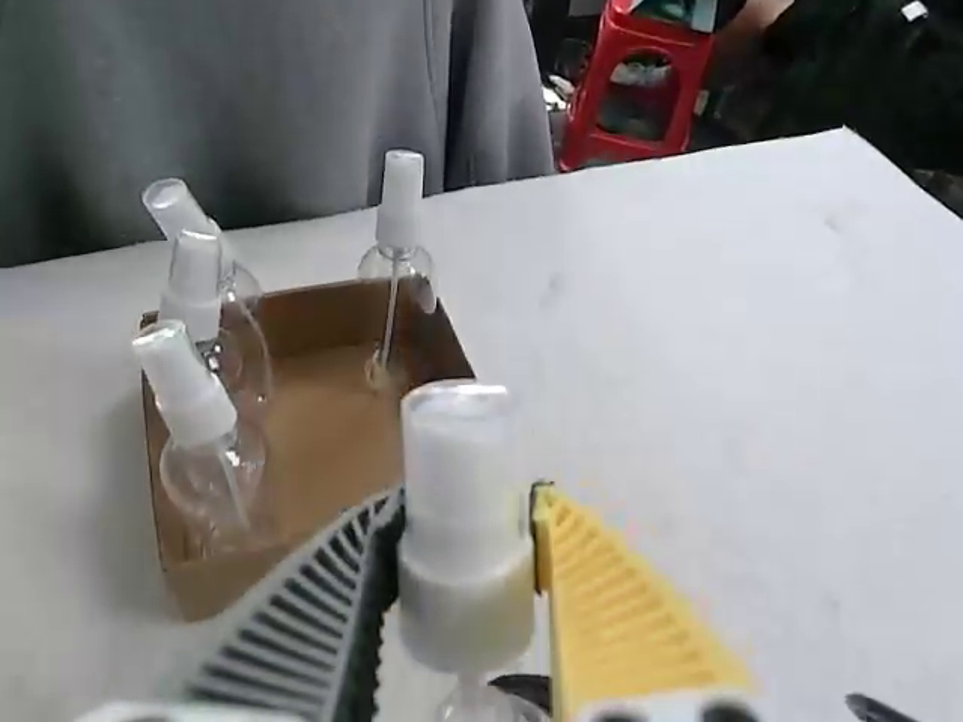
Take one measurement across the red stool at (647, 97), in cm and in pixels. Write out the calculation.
Real span: about 26.6 cm
Opposite edges: (581, 81), (692, 109)
Span in pixels = sqrt((692 - 581)^2 + (109 - 81)^2) = 114 px
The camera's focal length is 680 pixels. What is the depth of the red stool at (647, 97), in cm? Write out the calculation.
Distance = focal length * real span / span in pixels = 680 * 26.6 / 114 = 158.7 cm
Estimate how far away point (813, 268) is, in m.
0.523
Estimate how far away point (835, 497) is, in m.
0.393
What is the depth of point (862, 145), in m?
0.653
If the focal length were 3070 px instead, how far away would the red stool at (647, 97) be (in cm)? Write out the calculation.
Distance = focal length * real span / span in pixels = 3070 * 26.6 / 114 = 716.3 cm
